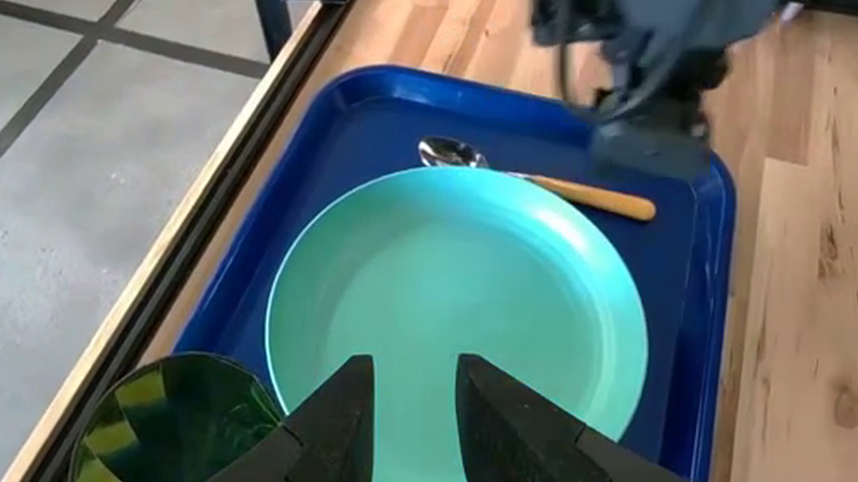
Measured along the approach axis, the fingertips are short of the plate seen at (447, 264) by 0.312 m.
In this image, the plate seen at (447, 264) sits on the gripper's right.
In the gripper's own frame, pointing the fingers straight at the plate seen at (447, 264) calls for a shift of 0.048 m to the right and 0.075 m down.
